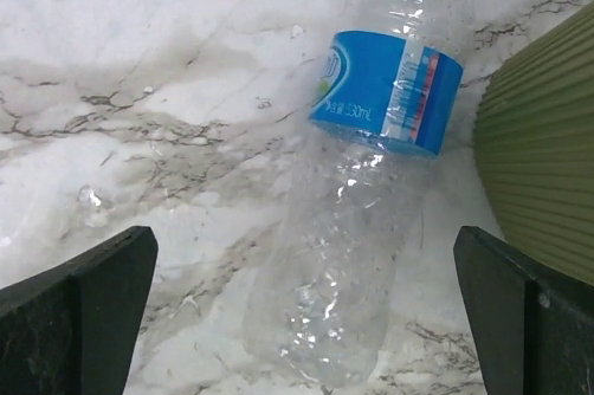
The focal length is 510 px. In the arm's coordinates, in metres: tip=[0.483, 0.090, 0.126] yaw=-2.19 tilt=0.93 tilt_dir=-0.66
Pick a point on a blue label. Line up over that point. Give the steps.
Blue label: at (389, 84)
Where the gripper would land: (298, 222)
Error right in the picture ~ 0.034 m
Error up in the picture ~ 0.055 m
Picture right, in the arm's axes = (cos(yaw), sin(yaw)) = (cos(-2.19), sin(-2.19)) = (-0.580, -0.814)
Picture up, in the arm's axes = (-sin(yaw), cos(yaw)) = (0.814, -0.580)
Move = error right * picture right + error up * picture up = 0.034 * (-0.580, -0.814) + 0.055 * (0.814, -0.580) = (0.025, -0.060) m
New position = tip + move = (0.483, 0.090) + (0.025, -0.060) = (0.508, 0.030) m
Length of the move = sqrt(0.025**2 + (-0.060)**2) = 0.065 m
Lined up to begin with (within 0.02 m)? 0.065 >= 0.02, so no
